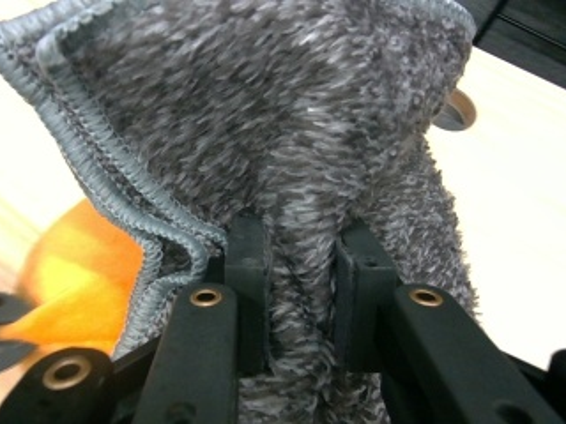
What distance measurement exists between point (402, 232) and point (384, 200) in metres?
0.02

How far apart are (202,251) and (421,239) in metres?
0.08

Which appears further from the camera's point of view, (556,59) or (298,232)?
(556,59)

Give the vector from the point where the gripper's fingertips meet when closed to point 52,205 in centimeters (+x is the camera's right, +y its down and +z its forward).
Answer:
(-15.4, -1.1, 13.0)

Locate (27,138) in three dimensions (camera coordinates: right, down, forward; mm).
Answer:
(-181, -52, 261)

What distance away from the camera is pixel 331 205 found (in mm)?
87

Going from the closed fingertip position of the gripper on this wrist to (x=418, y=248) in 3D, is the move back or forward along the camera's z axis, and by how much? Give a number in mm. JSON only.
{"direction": "forward", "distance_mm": 22}

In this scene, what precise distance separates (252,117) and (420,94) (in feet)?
0.13

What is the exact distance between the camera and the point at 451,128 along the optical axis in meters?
0.32

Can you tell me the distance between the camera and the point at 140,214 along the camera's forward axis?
0.08 meters

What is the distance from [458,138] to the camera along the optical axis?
1.022ft

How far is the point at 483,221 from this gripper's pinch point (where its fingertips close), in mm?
218

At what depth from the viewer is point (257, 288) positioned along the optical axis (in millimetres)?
74

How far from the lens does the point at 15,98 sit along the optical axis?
275 millimetres

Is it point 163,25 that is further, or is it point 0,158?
point 0,158

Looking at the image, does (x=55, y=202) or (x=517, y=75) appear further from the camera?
(x=517, y=75)

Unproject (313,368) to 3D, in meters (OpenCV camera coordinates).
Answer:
(0.007, 0.036, 0.089)

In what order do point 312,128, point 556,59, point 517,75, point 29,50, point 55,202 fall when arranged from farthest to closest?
point 556,59, point 517,75, point 55,202, point 312,128, point 29,50

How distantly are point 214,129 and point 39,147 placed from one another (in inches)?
9.41

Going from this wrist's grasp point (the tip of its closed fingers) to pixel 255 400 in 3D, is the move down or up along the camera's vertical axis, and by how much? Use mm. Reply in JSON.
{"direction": "down", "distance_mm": 36}

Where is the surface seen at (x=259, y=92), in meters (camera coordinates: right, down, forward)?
(-0.005, -0.025, 0.081)

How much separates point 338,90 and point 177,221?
0.04 metres

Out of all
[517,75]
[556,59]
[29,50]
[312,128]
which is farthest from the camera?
[556,59]

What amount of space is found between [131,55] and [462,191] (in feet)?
0.89

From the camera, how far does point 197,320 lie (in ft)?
0.20

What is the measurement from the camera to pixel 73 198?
0.25 meters

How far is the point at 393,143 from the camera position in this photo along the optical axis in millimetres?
89
